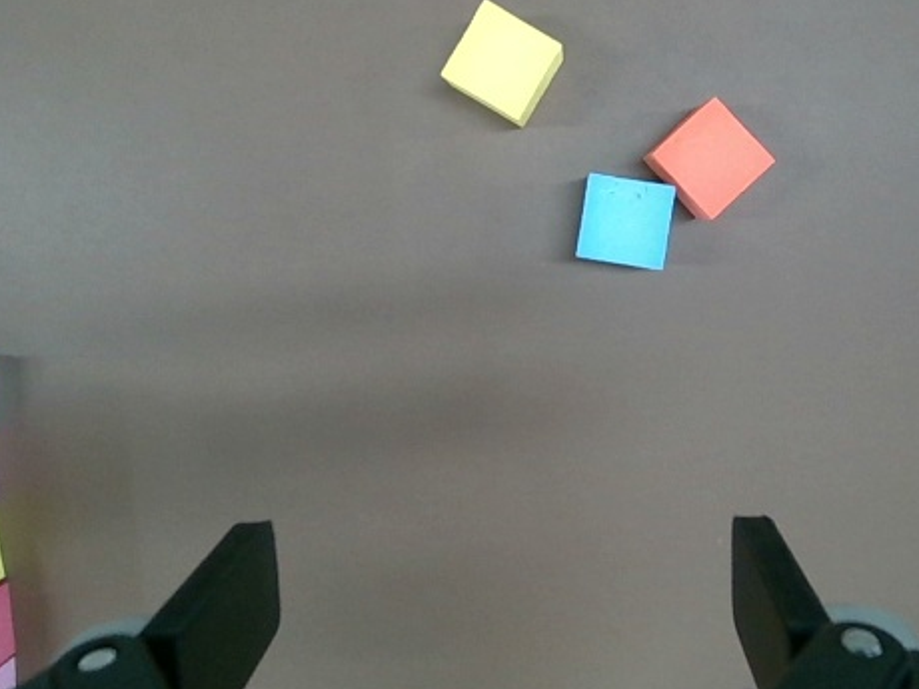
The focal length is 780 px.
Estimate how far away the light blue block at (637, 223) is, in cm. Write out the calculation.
Real size ≈ 6.2 cm
Endpoints: (582, 215), (670, 228)
Size in pixels = √((670 - 582)² + (228 - 215)²) = 89 px
Depth = focal length × real size / size in pixels = 780 × 6.2 / 89 = 54.3 cm
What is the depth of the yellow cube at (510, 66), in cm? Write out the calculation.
Real size ≈ 6.5 cm
Endpoints: (463, 38), (545, 87)
Size in pixels = √((545 - 463)² + (87 - 38)²) = 96 px
Depth = focal length × real size / size in pixels = 780 × 6.5 / 96 = 52.8 cm
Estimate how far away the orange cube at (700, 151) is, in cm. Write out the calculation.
Real size ≈ 6.3 cm
Endpoints: (677, 126), (740, 193)
Size in pixels = √((740 - 677)² + (193 - 126)²) = 92 px
Depth = focal length × real size / size in pixels = 780 × 6.3 / 92 = 53.4 cm
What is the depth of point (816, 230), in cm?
58.6
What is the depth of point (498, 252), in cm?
59.2
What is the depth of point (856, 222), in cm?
58.5
